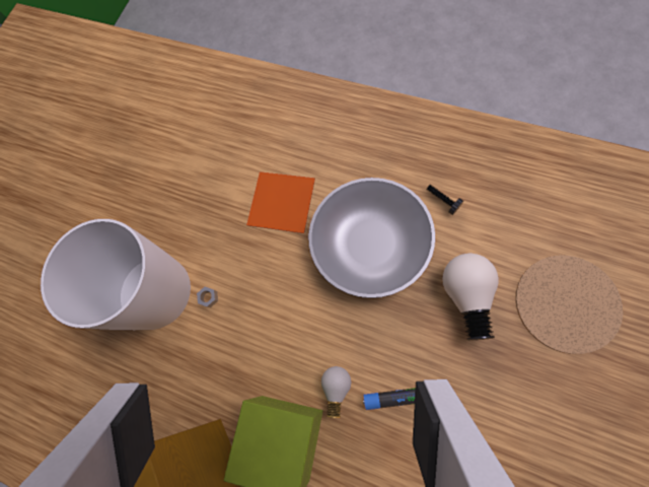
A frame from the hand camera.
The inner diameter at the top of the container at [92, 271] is 9.3cm.
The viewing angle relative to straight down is 18 deg.
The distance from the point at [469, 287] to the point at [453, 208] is 9.4cm.
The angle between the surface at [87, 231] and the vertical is 2 deg.
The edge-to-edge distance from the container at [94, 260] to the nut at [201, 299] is 1.2cm.
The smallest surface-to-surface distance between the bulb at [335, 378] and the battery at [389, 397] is 1.4cm.
